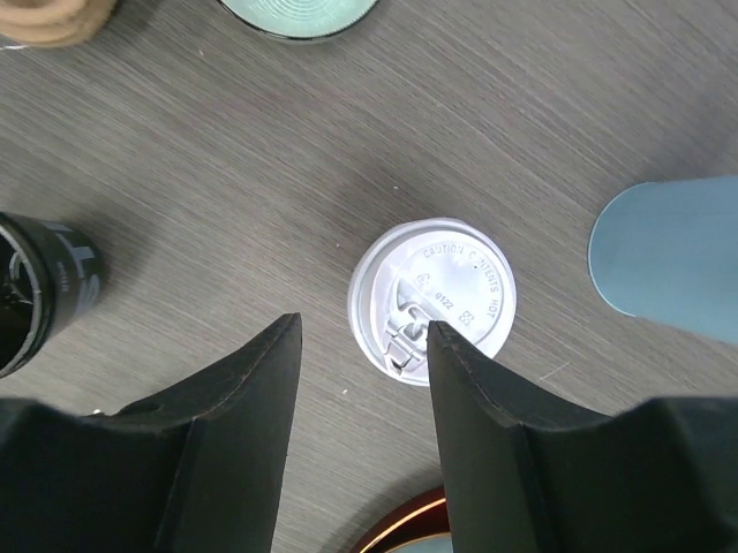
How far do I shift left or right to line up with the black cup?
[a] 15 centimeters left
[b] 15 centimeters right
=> [a]
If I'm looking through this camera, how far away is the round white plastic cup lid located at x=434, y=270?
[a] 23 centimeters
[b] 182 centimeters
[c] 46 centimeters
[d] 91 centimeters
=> [a]
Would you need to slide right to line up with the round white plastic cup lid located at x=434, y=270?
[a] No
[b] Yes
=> [b]
